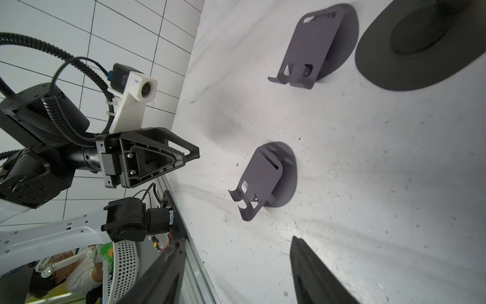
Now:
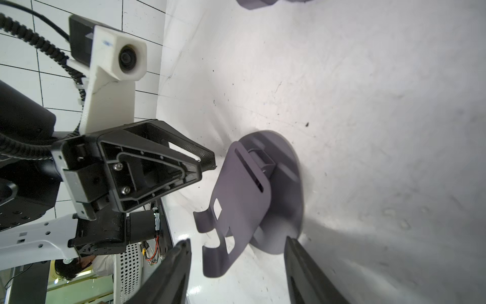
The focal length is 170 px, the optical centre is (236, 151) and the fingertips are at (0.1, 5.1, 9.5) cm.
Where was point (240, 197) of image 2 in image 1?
[263, 175]
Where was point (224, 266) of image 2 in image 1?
[251, 215]
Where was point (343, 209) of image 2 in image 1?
[314, 174]
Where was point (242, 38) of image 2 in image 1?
[263, 91]
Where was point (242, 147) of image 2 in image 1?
[265, 149]
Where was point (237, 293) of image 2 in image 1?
[253, 241]
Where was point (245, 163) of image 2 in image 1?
[267, 157]
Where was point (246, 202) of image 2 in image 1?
[266, 177]
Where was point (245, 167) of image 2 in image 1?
[267, 158]
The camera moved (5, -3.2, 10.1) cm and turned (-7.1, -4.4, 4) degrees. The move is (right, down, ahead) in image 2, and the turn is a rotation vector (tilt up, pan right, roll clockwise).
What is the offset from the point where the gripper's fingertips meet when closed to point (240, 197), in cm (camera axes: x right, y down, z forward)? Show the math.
Match in image 1: (263, 175)
Lens distortion: small
Corrected for the turn = (263, 175) rotated by (7.1, 4.4, -4) degrees = (277, 152)
Shift in y = 152 - 197 = -45 px
Pixels from centre = 152 - 151 = 1 px
Depth = (focal length × move down - pixels from centre × move ahead) / shift = (170 × (-3.2) - 1 × 10.1) / (-45) = (-544 - 10.1) / (-45) = -554.1 / (-45) = 12.3 cm
Right of the camera ≈ 0.3 cm
Down from the camera ≈ 3.1 cm
From the fingertips = (right, down, depth) - fingertips = (0.3, 3.1, 12.3) - (0.1, 5.1, 9.5) = (0.2, -2.0, 2.8) cm
Would closing now pinch that exact spot? no
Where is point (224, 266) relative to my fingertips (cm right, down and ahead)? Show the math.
Match in image 1: (251, 215)
Lens distortion: small
Corrected for the turn = (251, 215) rotated by (7.1, 4.4, -4) degrees = (267, 191)
Shift in y = 191 - 266 = -75 px
Pixels from centre = 191 - 151 = 40 px
Depth = (focal length × move down - pixels from centre × move ahead) / shift = (170 × (-3.2) - 40 × 10.1) / (-75) = (-544 - 404) / (-75) = -948 / (-75) = 12.6 cm
Right of the camera ≈ -0.9 cm
Down from the camera ≈ 7.9 cm
From the fingertips = (right, down, depth) - fingertips = (-0.9, 7.9, 12.6) - (0.1, 5.1, 9.5) = (-1.0, 2.8, 3.1) cm
Would closing now pinch that exact spot? no
